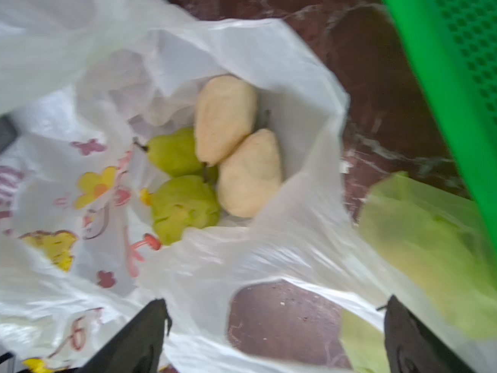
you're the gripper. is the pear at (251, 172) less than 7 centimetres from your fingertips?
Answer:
No
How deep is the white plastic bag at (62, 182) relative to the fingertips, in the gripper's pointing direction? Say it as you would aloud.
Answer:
Nine centimetres
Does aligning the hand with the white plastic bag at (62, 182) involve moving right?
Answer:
No
